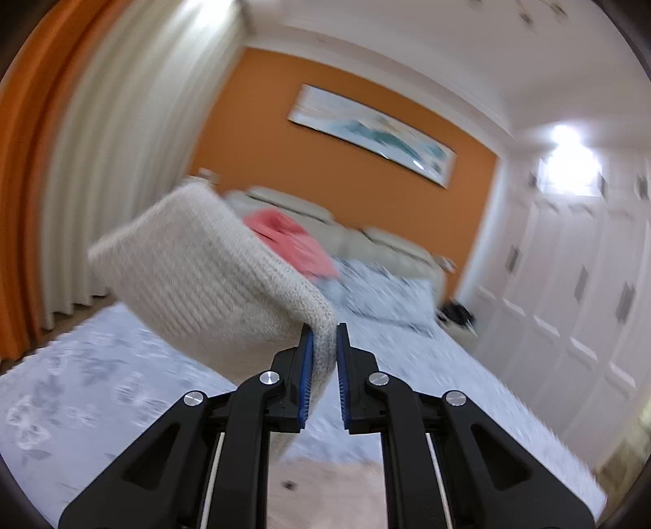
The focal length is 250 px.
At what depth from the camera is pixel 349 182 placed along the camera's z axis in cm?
190.1

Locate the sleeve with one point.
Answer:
[211, 276]

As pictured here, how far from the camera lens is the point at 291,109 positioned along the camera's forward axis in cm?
175.3

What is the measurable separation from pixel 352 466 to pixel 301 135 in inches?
80.21

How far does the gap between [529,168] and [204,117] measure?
3011 millimetres

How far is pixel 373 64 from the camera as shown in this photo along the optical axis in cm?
164.1

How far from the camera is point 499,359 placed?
1588 mm

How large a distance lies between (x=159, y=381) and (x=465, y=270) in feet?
8.269

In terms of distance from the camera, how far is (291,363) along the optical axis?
0.082 meters

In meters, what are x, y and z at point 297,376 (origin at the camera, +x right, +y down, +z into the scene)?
(-0.009, 0.036, 0.075)

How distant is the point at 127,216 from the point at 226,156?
93.5 centimetres

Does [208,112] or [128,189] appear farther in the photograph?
[208,112]

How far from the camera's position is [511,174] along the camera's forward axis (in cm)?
195.1

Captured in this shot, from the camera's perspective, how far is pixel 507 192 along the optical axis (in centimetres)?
198.3

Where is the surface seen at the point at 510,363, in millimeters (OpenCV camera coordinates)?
(1463, 787, 1461)

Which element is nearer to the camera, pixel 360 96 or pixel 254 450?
pixel 254 450

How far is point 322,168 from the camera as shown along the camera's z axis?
186.5 centimetres

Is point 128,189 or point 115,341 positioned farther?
point 128,189
